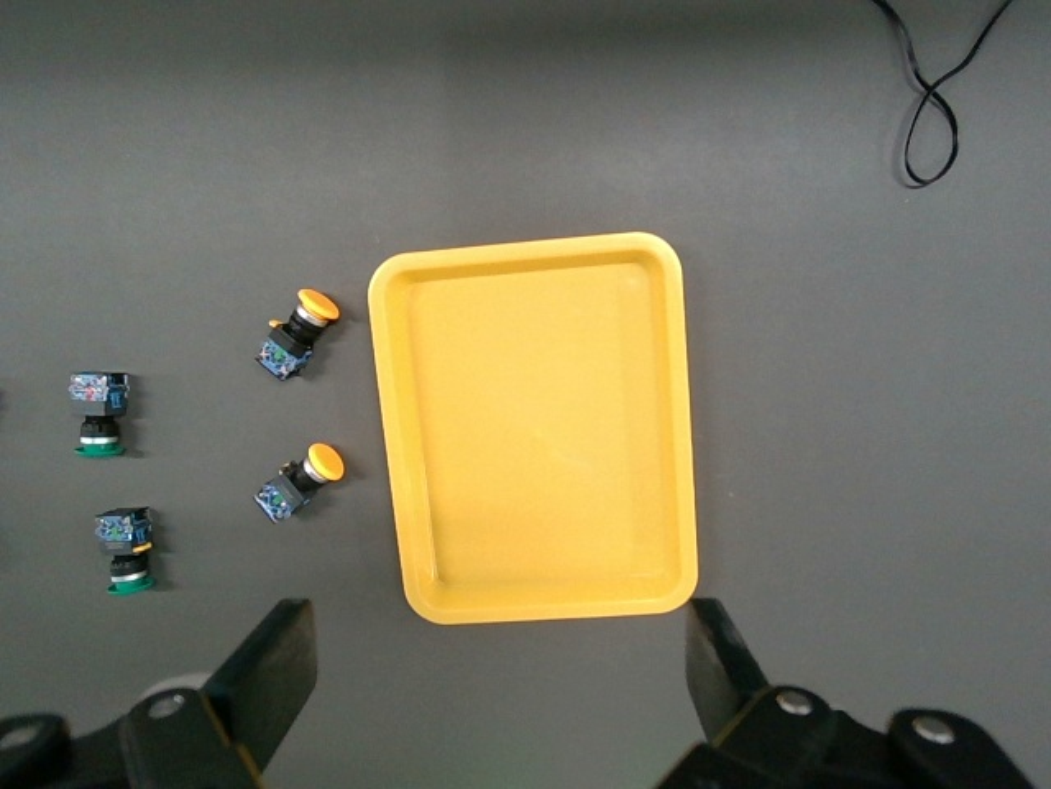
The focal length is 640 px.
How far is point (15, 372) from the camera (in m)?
0.605
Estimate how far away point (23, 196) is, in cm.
57.9
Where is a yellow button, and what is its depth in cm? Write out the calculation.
Position in the image: (325, 461)
Opposite edges: (311, 446), (341, 476)
Size in the image = √((341 - 311)² + (476 - 446)²) = 42 px
Physical size ≈ 3.9 cm
Depth = focal length · physical size / size in the image = 640 · 3.9 / 42 = 59.4 cm
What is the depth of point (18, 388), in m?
0.607
